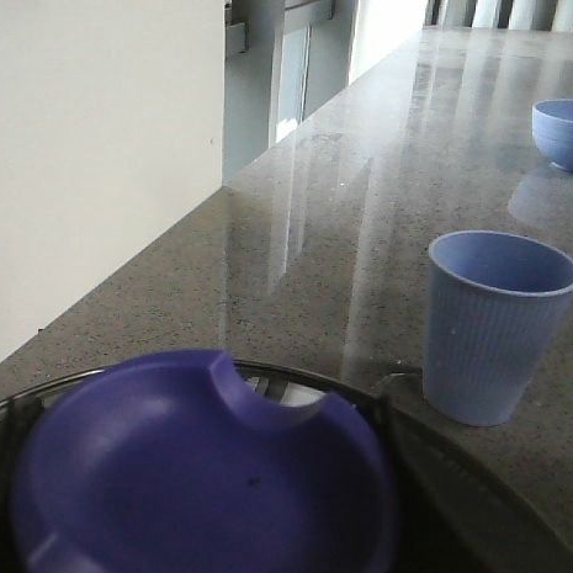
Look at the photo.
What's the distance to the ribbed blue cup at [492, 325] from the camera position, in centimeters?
around 34.4cm
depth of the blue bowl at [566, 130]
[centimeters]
around 76.5cm
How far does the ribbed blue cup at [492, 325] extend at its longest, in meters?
around 0.120m
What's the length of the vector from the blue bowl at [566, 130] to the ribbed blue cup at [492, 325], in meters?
around 0.552m
